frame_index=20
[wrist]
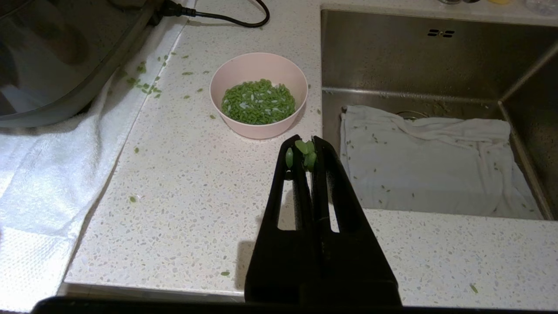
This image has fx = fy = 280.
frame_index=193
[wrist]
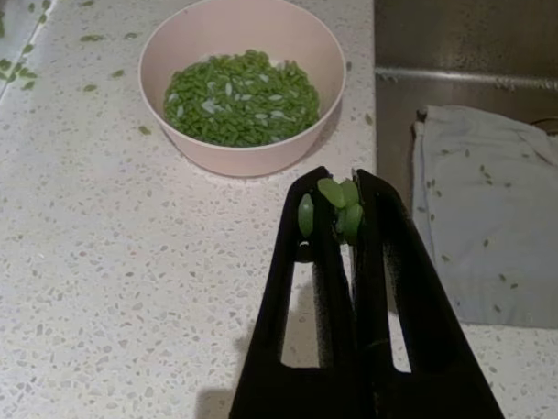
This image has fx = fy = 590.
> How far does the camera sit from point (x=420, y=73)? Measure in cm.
Estimated at 64.1 centimeters.
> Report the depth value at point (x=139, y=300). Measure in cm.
About 30.7 centimeters from the camera.
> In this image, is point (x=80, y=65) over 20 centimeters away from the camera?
Yes
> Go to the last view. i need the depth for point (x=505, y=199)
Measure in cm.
56.6 centimeters or so.
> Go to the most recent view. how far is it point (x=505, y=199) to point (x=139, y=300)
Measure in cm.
~39.3 centimeters
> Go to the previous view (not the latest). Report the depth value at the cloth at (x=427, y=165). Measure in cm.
About 55.5 centimeters from the camera.
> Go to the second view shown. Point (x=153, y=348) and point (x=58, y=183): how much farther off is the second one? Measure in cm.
Roughly 4.9 centimeters.
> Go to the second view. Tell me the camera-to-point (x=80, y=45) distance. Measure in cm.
About 39.9 centimeters.
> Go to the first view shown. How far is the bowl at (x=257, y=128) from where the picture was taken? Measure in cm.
That's 31.4 centimeters.
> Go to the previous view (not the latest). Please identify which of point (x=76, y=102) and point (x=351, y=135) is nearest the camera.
Should be point (x=76, y=102).
